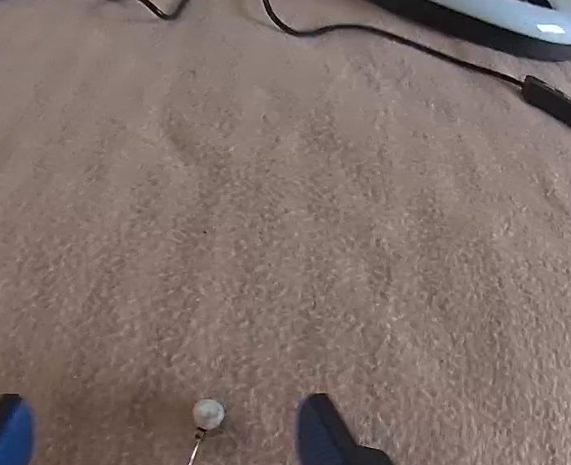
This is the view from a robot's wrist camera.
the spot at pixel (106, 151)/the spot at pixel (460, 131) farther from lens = the spot at pixel (460, 131)
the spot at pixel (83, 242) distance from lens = 15.6 cm
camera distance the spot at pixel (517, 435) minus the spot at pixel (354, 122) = -7.7 cm
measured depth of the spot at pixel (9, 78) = 20.8 cm
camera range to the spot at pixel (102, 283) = 14.7 cm
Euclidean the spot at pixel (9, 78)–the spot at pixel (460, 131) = 21.5 cm
